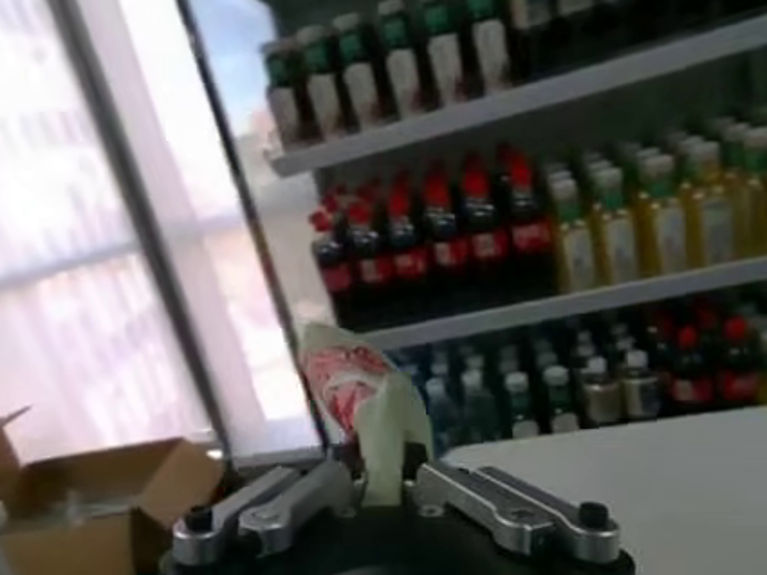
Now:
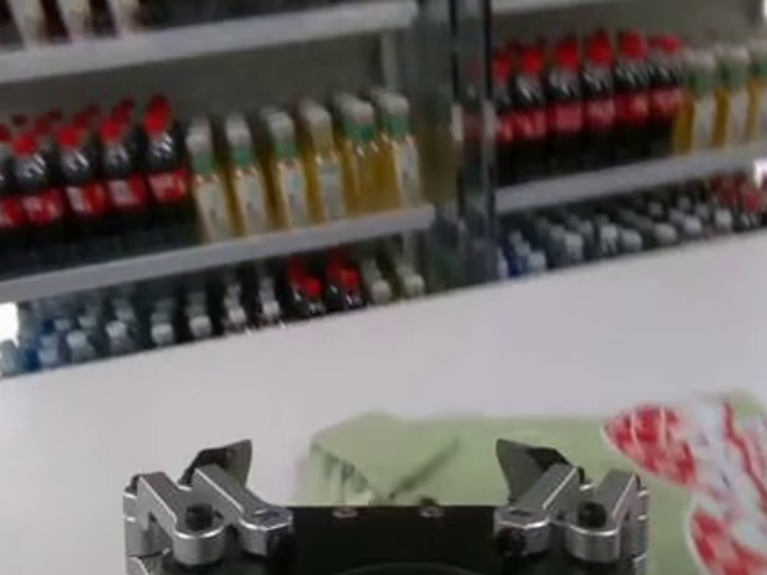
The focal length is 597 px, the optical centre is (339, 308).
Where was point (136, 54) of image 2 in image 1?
[502, 109]
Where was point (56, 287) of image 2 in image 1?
[420, 337]
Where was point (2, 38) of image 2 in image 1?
[383, 113]
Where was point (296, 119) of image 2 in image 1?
[674, 154]
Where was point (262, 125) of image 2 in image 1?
[633, 163]
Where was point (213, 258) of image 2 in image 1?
[577, 307]
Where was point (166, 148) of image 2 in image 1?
[530, 197]
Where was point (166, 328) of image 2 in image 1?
[520, 378]
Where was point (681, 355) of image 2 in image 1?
out of view
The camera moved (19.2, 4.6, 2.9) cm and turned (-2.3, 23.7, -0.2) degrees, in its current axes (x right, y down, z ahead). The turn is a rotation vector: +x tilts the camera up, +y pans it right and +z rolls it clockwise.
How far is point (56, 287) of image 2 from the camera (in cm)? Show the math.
Same point in image 1: (420, 337)
Lens distortion: small
Without the rotation = (420, 337) rotated by (2.3, -23.7, 0.2) degrees = (168, 313)
Parallax in x = 168 - 56 = 112 px
Pixels from centre = 168 - 339 = -171 px
Depth = (focal length * move right - pixels from centre * move ahead) / parallax = (597 * 19.2 - (-171) * 2.9) / 112 = (11462.4 - (-495.9)) / 112 = 11958.3 / 112 = 106.8 cm
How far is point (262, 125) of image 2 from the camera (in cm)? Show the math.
Same point in image 1: (633, 163)
Lens distortion: small
Without the rotation = (633, 163) rotated by (2.3, -23.7, 0.2) degrees = (367, 154)
Parallax in x = 367 - 262 = 105 px
Pixels from centre = 367 - 339 = 28 px
Depth = (focal length * move right - pixels from centre * move ahead) / parallax = (597 * 19.2 - 28 * 2.9) / 105 = (11462.4 - 81.2) / 105 = 11381.2 / 105 = 108.4 cm
